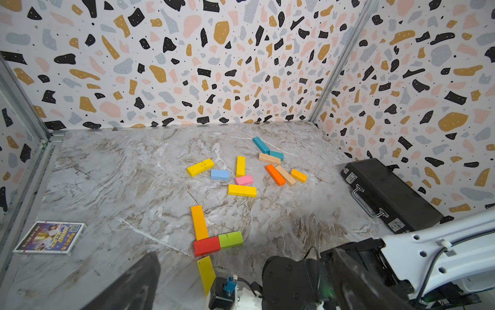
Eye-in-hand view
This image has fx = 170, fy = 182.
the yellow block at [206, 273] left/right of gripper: left
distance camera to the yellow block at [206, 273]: 375 millimeters
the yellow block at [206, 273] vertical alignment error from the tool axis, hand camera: down: 283 millimeters
